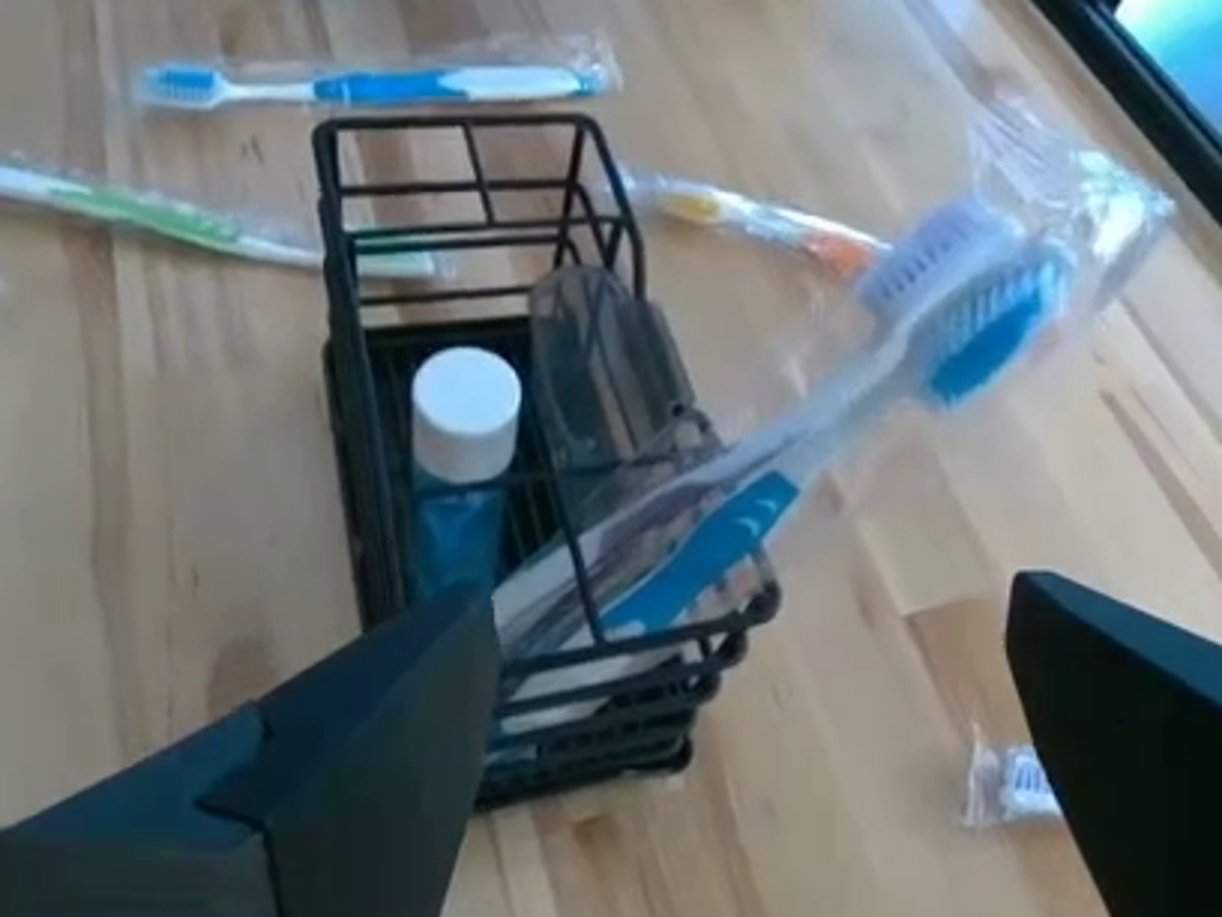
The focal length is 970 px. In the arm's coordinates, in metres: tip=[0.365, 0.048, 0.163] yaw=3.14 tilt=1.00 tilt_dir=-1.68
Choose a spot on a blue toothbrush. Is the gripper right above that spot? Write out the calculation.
Blue toothbrush: pixel (184, 85)
Going straight down, the gripper lands at: (604, 911)
Error right in the picture ≈ -0.174 m
Error up in the picture ≈ 0.274 m
Picture right, in the arm's axes = (cos(yaw), sin(yaw)) = (cos(3.14), sin(3.14)) = (-1.000, 0.002)
Picture up, in the arm's axes = (-sin(yaw), cos(yaw)) = (-0.002, -1.000)
Move = error right · picture right + error up · picture up = -0.174 · (-1.000, 0.002) + 0.274 · (-0.002, -1.000) = (0.173, -0.274) m
Goal = tip + move = (0.365, 0.048) + (0.173, -0.274) = (0.538, -0.226) m
Length of the move = √(0.173² + (-0.274)²) = 0.324 m
Lined up (within 0.02 m)? 0.324 ≥ 0.02, so no
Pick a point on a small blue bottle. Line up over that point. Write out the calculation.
Small blue bottle: pixel (468, 394)
Going straight down, the gripper lands at: (604, 911)
Error right in the picture ≈ -0.043 m
Error up in the picture ≈ 0.078 m
Picture right, in the arm's axes = (cos(yaw), sin(yaw)) = (cos(3.14), sin(3.14)) = (-1.000, 0.002)
Picture up, in the arm's axes = (-sin(yaw), cos(yaw)) = (-0.002, -1.000)
Move = error right · picture right + error up · picture up = -0.043 · (-1.000, 0.002) + 0.078 · (-0.002, -1.000) = (0.043, -0.078) m
Goal = tip + move = (0.365, 0.048) + (0.043, -0.078) = (0.408, -0.030) m
Length of the move = √(0.043² + (-0.078)²) = 0.089 m
Already lined up (within 0.02 m)? 0.089 ≥ 0.02, so no
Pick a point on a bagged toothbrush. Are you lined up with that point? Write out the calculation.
Bagged toothbrush: pixel (510, 67)
Going straight down, the gripper lands at: (604, 911)
Error right in the picture ≈ -0.058 m
Error up in the picture ≈ 0.329 m
Picture right, in the arm's axes = (cos(yaw), sin(yaw)) = (cos(3.14), sin(3.14)) = (-1.000, 0.002)
Picture up, in the arm's axes = (-sin(yaw), cos(yaw)) = (-0.002, -1.000)
Move = error right · picture right + error up · picture up = -0.058 · (-1.000, 0.002) + 0.329 · (-0.002, -1.000) = (0.057, -0.329) m
Goal = tip + move = (0.365, 0.048) + (0.057, -0.329) = (0.422, -0.281) m
Length of the move = √(0.057² + (-0.329)²) = 0.334 m
Lined up (within 0.02 m)? 0.334 ≥ 0.02, so no
